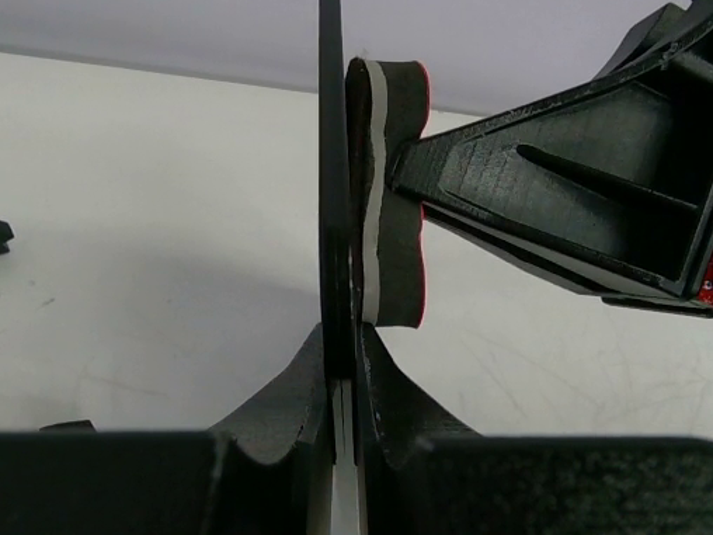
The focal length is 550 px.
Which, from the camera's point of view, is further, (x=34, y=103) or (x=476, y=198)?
(x=34, y=103)

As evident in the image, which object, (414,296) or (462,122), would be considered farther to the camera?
(462,122)

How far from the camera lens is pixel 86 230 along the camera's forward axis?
39.0 centimetres

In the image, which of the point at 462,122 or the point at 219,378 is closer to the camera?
the point at 219,378

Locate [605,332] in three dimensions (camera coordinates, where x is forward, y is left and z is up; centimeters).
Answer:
(53.5, -24.2, -6.3)

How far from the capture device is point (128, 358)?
34.5cm

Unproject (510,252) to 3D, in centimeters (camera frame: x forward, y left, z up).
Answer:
(16.8, -4.7, 0.5)

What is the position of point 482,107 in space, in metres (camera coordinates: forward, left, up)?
(0.760, -0.173, 0.220)

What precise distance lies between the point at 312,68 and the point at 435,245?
25.7 centimetres

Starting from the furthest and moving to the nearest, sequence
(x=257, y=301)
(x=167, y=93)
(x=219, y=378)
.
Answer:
(x=167, y=93), (x=257, y=301), (x=219, y=378)

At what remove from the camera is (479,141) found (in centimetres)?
14.4

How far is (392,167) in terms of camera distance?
5.53 inches

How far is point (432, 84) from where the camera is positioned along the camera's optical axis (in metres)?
0.698

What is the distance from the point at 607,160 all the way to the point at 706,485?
13.0 centimetres

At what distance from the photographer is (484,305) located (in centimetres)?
49.5

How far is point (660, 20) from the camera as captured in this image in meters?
0.172

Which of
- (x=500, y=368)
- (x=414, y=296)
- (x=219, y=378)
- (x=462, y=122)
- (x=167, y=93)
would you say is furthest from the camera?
(x=462, y=122)

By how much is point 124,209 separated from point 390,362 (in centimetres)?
35.7

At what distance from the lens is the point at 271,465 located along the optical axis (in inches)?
1.63

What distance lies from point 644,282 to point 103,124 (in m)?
0.446

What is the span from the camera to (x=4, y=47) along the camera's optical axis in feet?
1.621

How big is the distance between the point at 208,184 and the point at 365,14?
0.272 m
